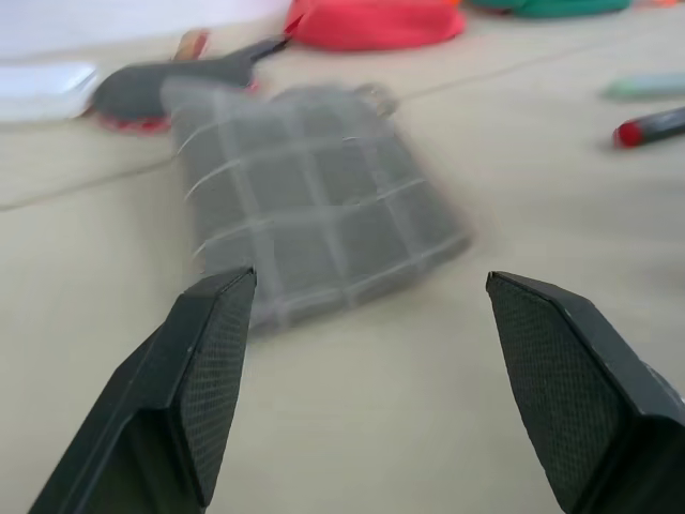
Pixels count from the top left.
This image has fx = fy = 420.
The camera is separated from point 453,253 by 21 centimetres.
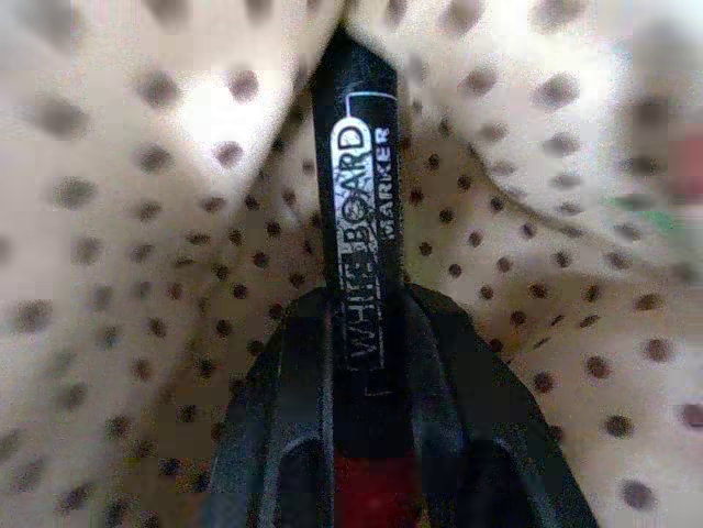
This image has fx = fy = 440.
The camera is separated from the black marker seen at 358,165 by 8 centimetres.
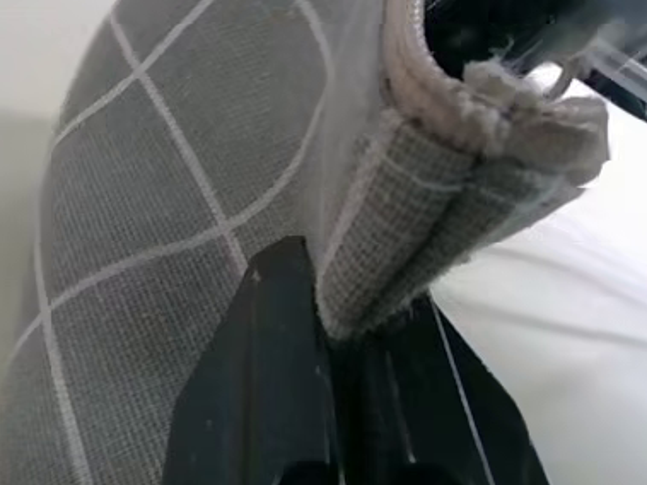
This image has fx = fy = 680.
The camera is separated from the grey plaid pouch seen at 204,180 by 11 centimetres.
